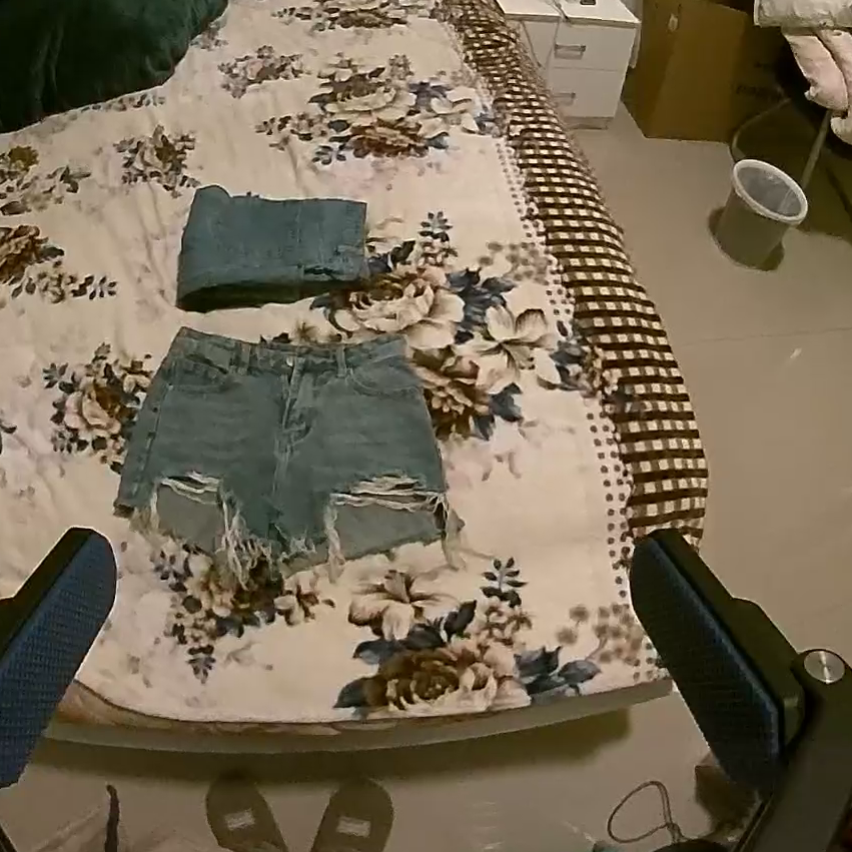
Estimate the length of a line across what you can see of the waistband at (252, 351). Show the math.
Actual span: about 34.7 cm
Edges: (170, 348), (405, 357)
Apparent span = sqrt((405 - 170)^2 + (357 - 348)^2) = 235 px
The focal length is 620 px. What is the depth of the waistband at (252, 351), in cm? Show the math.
Depth = focal length * actual span / apparent span = 620 * 34.7 / 235 = 91.5 cm
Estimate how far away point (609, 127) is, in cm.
200.1
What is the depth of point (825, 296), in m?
1.58
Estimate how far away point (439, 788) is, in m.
0.92
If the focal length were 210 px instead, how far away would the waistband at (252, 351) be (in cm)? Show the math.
Depth = focal length * actual span / apparent span = 210 * 34.7 / 235 = 31.0 cm
